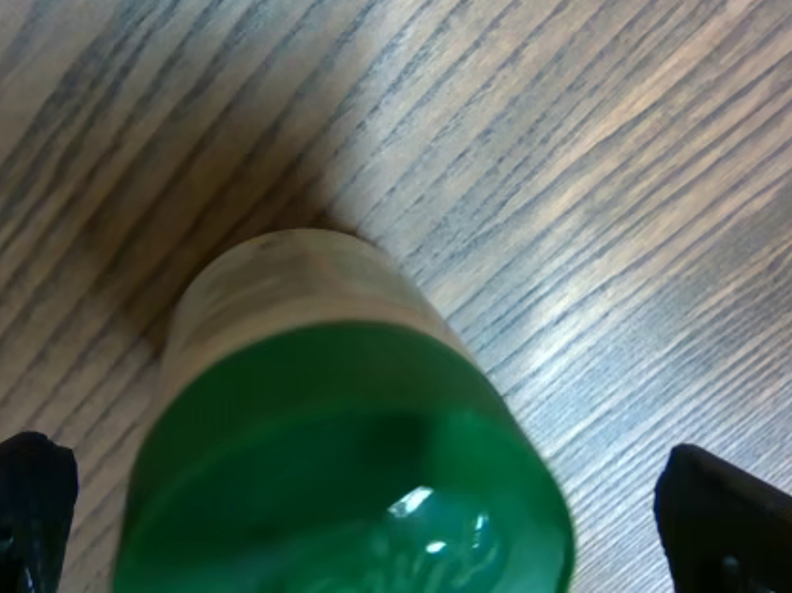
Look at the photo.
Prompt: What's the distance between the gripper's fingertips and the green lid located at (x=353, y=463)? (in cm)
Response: Around 2.0 centimetres to the green lid located at (x=353, y=463).

